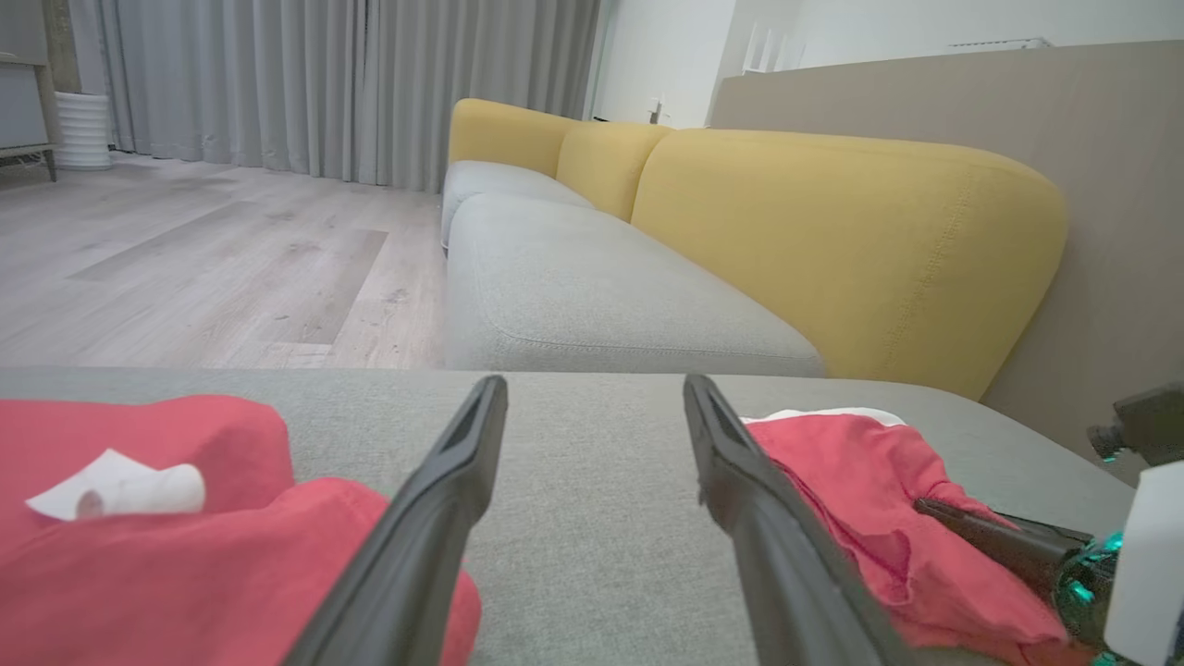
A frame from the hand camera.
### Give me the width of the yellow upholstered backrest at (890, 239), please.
About 0.412 m.

